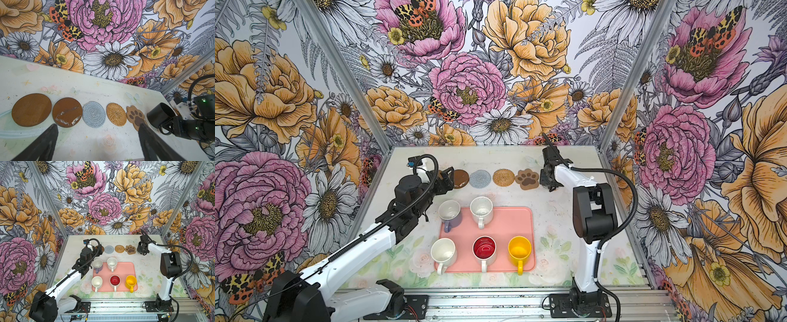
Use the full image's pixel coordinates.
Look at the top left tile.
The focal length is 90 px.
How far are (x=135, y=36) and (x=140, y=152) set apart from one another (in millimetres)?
480

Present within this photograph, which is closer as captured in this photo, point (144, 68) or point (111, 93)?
point (111, 93)

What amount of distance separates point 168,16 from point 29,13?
0.600 m

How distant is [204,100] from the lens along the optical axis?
315mm

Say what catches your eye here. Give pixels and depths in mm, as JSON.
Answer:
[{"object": "paw", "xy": [136, 117], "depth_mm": 478}]

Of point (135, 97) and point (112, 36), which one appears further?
point (135, 97)

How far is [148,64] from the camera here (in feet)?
2.023

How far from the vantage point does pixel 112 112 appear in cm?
43.0

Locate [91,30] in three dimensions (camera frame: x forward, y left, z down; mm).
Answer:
(405, 76, -217)

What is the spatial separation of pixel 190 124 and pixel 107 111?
297 millimetres

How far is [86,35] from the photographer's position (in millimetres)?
414

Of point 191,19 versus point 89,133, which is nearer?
point 89,133

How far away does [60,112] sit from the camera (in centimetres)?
31.7

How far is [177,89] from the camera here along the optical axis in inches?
30.40

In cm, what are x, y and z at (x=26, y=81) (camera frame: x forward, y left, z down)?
(34.0, 33.2, 0.4)

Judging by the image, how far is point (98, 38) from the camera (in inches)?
17.27

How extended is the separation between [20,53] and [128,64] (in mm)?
585

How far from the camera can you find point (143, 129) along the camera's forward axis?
97mm
